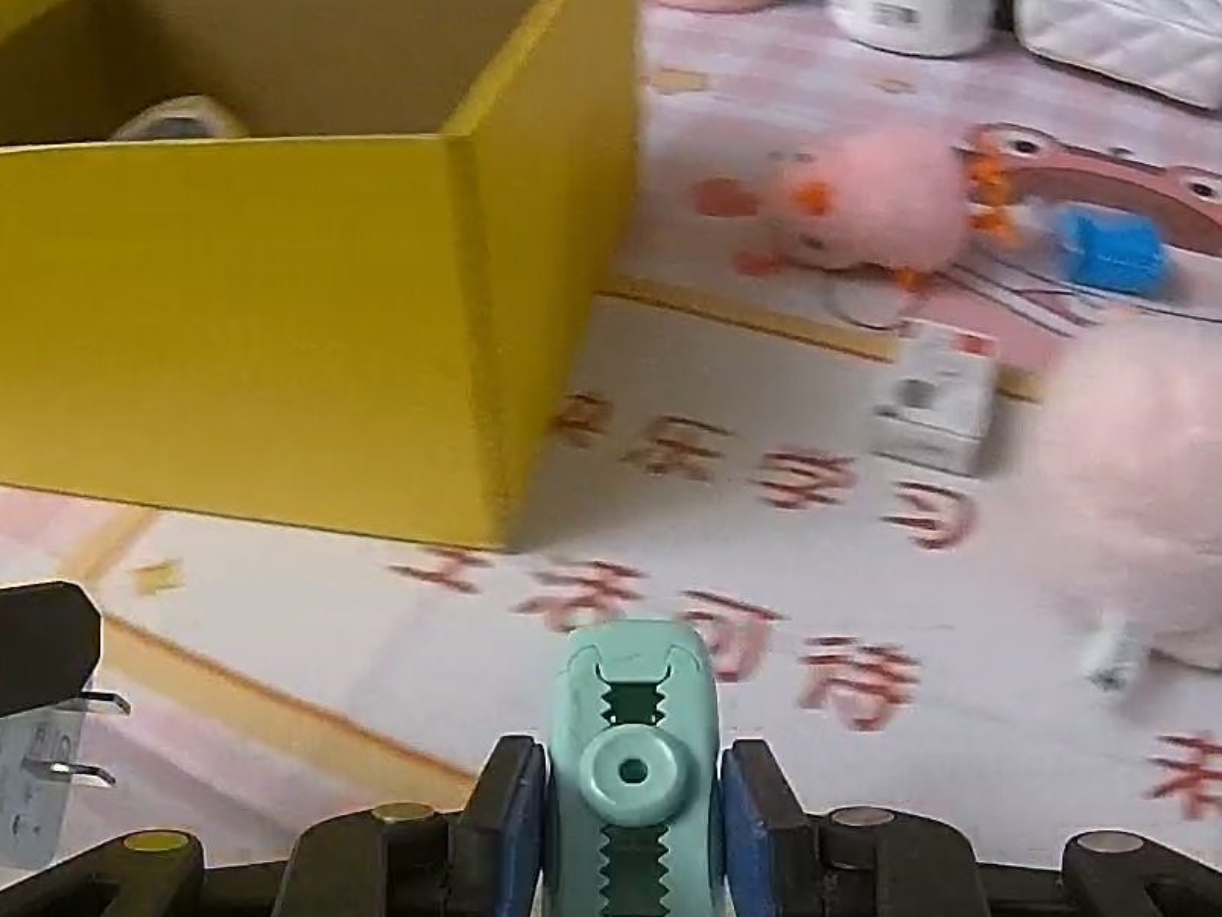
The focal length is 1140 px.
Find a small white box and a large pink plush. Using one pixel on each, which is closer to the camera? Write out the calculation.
Small white box: pixel (940, 400), depth: about 32.4 cm
Large pink plush: pixel (1183, 491), depth: about 23.3 cm
Depths: 23.3 < 32.4
Closer: large pink plush
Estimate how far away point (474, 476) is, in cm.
28.0
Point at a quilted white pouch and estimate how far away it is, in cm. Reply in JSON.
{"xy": [1130, 20], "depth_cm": 51.3}
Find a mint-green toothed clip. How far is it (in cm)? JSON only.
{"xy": [636, 841], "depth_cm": 13.3}
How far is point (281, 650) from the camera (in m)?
0.277
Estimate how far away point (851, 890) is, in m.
0.093
